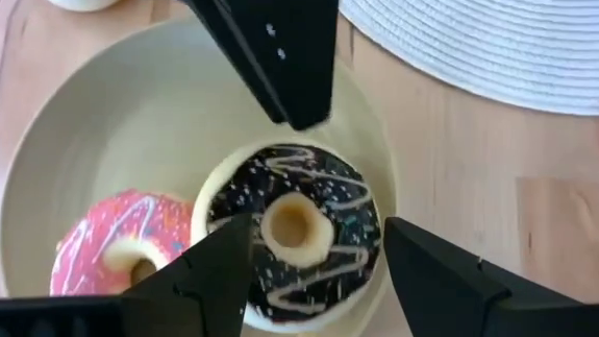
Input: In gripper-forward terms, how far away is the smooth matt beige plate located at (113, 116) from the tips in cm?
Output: 9.7 centimeters.
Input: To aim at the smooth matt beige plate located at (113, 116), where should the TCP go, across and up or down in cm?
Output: Left by 11.5 centimeters, up by 1.9 centimeters.
